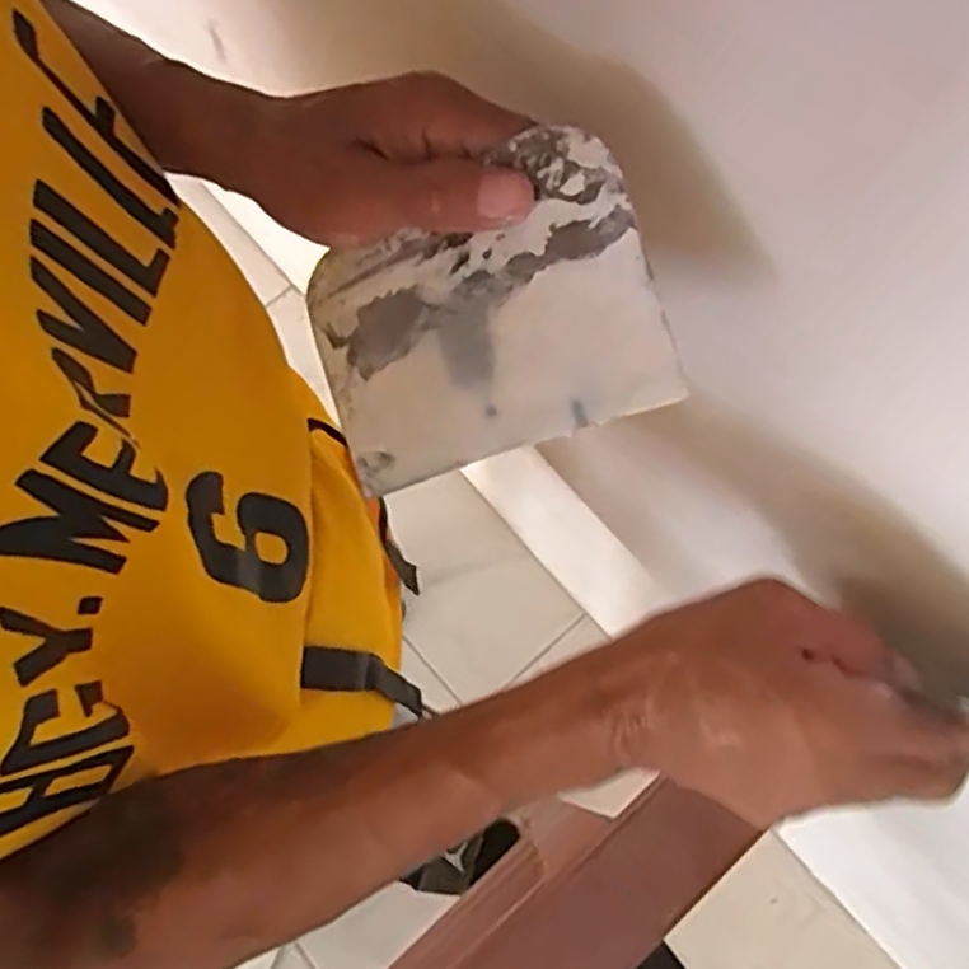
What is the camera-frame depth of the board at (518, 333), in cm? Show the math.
Opposite edges: (318, 356), (644, 252)
Actual size parallel to the image plane ≈ 11.8 cm
Size in pixels = √((644 − 318)² + (356 − 252)²) = 342 px
Focal length ≈ 870 px
Distance from the camera = focal length × actual size / size in pixels = 870 × 11.8 / 342 = 30.0 cm
